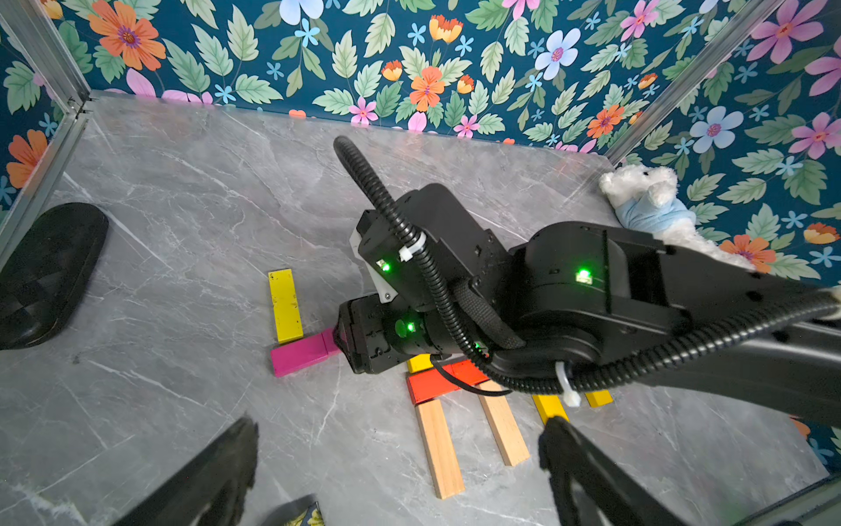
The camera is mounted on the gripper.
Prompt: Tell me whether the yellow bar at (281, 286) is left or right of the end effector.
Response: left

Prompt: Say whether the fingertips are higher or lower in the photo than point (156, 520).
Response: higher

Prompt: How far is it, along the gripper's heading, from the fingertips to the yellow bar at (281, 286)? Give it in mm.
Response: 262

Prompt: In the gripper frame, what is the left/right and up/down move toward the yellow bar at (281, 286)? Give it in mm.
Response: left by 159, down by 105

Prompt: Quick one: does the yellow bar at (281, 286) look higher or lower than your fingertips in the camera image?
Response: higher

